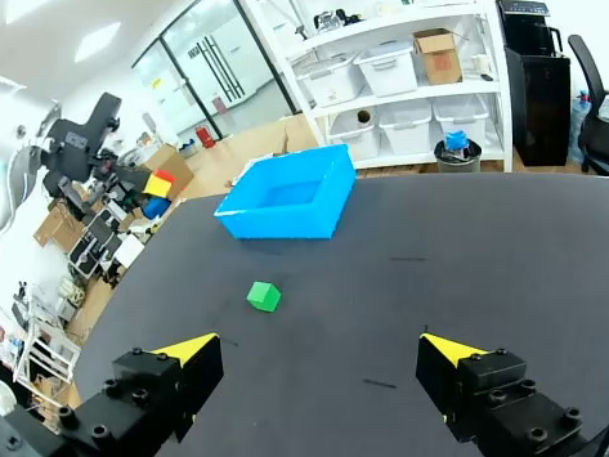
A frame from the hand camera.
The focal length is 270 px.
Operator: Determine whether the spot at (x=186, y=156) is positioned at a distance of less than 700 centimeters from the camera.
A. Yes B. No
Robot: A
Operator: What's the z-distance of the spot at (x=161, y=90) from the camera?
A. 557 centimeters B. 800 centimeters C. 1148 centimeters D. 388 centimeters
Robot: D
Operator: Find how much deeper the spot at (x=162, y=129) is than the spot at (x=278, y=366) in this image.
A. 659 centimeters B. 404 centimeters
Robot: B
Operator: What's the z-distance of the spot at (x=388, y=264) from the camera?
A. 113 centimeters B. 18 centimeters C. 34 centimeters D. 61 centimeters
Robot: C
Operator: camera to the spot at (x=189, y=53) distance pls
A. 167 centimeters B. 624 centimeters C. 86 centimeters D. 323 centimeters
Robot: D
